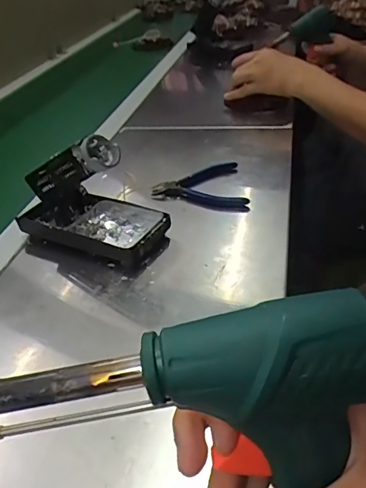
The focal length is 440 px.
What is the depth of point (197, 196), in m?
0.560
